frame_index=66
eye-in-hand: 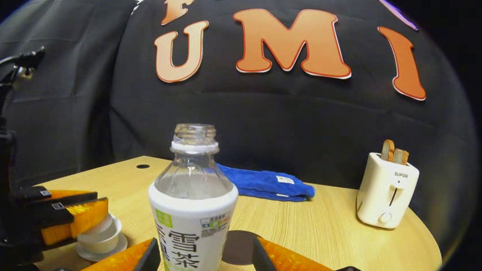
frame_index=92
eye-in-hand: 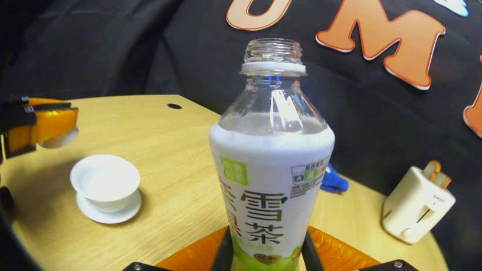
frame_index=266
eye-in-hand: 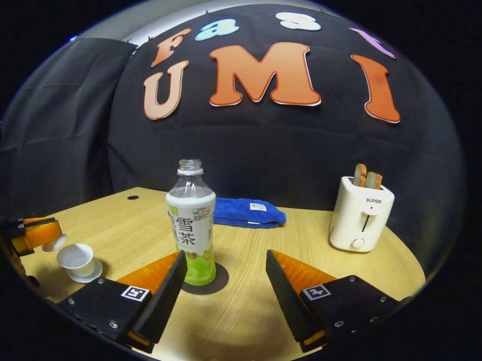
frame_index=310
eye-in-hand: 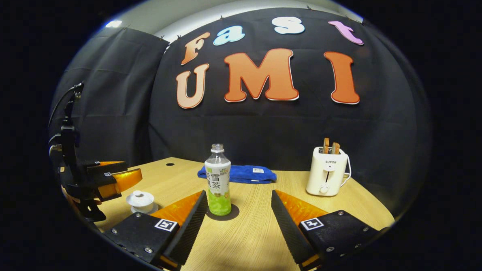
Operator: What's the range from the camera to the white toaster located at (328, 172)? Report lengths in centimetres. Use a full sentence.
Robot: Seen from the camera, the white toaster located at (328, 172) lies at a depth of 29.7 centimeters.
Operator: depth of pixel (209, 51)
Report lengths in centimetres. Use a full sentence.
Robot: Relative to the camera, pixel (209, 51) sits at a depth of 63.0 centimeters.
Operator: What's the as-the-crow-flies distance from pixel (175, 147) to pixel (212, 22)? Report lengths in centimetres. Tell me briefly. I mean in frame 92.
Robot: Pixel (175, 147) and pixel (212, 22) sit about 57.7 centimeters from each other.
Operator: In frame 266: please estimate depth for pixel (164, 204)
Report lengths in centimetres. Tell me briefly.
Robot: Pixel (164, 204) appears at a camera distance of 50.3 centimeters.
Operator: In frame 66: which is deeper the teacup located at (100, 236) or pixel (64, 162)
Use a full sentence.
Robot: Of the teacup located at (100, 236) and pixel (64, 162), the more distant from the viewpoint is pixel (64, 162).
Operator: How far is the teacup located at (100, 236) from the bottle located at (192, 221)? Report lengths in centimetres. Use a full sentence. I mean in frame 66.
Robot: The real-world distance between the teacup located at (100, 236) and the bottle located at (192, 221) is approximately 17.0 centimeters.
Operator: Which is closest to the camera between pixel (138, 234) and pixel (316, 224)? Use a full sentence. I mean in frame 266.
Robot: Between pixel (138, 234) and pixel (316, 224), the one that comes first in depth is pixel (138, 234).
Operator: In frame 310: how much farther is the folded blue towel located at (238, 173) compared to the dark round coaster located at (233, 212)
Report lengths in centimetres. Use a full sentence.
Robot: The range offset of the folded blue towel located at (238, 173) beyond the dark round coaster located at (233, 212) is 23.0 centimeters.
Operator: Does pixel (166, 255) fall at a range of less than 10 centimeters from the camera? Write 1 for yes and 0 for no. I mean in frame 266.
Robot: 0
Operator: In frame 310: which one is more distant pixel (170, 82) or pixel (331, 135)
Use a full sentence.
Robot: When pixel (170, 82) and pixel (331, 135) are compared by camera distance, the farther is pixel (170, 82).
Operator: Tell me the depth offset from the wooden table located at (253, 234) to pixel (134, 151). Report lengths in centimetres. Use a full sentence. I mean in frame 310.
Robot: Seen from the camera, pixel (134, 151) lies further off than the wooden table located at (253, 234) by about 50.1 centimeters.
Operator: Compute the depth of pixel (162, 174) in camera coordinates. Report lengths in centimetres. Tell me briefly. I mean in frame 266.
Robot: Looking through the camera, pixel (162, 174) is about 61.3 centimeters away.
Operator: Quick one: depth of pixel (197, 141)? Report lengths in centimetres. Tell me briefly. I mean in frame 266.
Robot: Looking through the camera, pixel (197, 141) is about 52.4 centimeters away.
